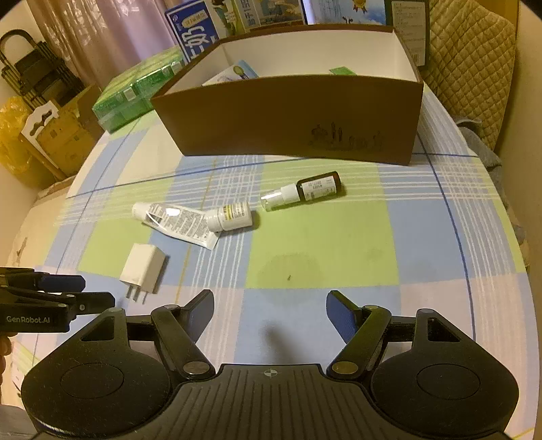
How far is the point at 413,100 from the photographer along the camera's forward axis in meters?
0.198

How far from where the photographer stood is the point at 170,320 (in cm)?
8.2

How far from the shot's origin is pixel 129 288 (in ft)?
0.911

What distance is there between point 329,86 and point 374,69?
0.865 ft

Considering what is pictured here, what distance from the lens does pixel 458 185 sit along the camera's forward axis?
24.5 centimetres

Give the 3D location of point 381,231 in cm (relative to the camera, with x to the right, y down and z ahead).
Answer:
(11.4, -0.3, 24.3)

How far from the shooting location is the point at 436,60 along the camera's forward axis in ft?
1.404

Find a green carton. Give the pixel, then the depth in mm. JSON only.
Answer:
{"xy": [135, 91], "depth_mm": 480}

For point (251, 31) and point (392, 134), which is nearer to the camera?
point (392, 134)

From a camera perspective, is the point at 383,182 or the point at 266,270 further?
the point at 383,182

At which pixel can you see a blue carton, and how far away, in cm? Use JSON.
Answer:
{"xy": [193, 32], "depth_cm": 39.8}

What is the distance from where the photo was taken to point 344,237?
250 mm

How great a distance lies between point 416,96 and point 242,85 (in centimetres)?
18.6

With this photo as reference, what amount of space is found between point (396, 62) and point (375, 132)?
242 millimetres

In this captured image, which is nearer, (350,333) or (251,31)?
(350,333)

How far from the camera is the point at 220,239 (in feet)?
0.937

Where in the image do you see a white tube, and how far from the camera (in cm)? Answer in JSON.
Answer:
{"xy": [175, 223], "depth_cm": 30.3}

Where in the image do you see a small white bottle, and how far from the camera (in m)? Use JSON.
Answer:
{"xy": [231, 216], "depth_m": 0.266}

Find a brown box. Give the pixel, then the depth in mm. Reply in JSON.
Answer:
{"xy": [288, 118], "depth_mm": 274}

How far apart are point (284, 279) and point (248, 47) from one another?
450 millimetres

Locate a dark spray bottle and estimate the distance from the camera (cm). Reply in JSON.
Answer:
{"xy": [301, 191], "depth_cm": 27.0}

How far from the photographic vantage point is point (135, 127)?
1.705ft

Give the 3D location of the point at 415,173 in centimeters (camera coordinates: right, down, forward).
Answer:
(17.9, -7.5, 27.0)
